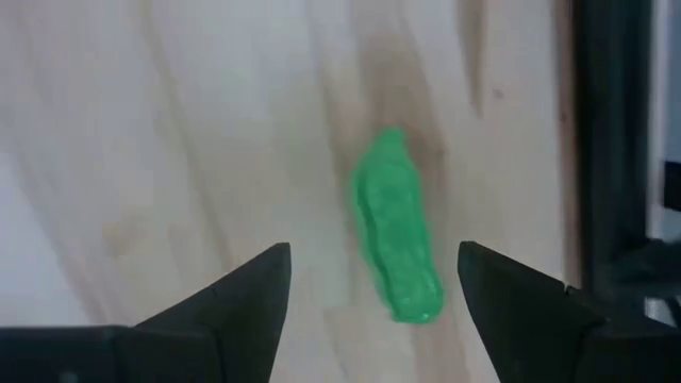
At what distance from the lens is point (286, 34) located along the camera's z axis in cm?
14.2

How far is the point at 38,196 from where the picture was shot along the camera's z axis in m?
0.15

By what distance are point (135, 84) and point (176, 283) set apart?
9.1cm

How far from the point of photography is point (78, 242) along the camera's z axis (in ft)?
0.51

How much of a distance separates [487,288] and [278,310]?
2.12 inches

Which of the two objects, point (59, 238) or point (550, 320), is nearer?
point (550, 320)

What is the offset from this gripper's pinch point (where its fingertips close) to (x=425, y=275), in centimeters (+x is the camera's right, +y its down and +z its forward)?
(2.6, 1.7, 4.2)

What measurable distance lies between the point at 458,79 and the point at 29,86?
0.18 metres

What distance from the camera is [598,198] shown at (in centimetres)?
16.2

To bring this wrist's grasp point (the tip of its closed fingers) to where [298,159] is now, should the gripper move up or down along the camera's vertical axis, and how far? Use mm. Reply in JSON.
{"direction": "up", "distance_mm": 34}

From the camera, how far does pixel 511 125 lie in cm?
16.1

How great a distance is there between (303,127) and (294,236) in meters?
0.05

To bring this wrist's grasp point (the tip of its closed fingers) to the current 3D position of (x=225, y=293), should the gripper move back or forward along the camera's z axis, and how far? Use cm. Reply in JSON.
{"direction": "back", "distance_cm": 4.0}

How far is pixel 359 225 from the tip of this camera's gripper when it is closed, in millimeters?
55

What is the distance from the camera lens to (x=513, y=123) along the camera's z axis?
0.16 meters

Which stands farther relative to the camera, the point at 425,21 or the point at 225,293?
the point at 425,21

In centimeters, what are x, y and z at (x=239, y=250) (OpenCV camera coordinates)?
(-4.8, 2.7, 16.4)

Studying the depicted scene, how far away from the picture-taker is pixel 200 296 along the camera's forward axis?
0.224ft

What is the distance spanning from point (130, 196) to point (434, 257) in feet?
0.48

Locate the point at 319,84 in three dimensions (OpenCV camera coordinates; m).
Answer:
(-0.009, -0.047, 0.148)

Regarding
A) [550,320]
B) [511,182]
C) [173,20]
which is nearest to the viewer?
[550,320]

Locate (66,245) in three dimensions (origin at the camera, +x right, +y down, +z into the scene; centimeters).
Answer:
(-12.4, 2.3, 15.5)

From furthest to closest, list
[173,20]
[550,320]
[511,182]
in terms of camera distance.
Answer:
[511,182] → [173,20] → [550,320]

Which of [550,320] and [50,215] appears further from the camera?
[50,215]

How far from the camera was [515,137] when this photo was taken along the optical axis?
0.16 metres

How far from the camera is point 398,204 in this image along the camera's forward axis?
14.6cm

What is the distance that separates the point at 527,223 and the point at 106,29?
207 millimetres
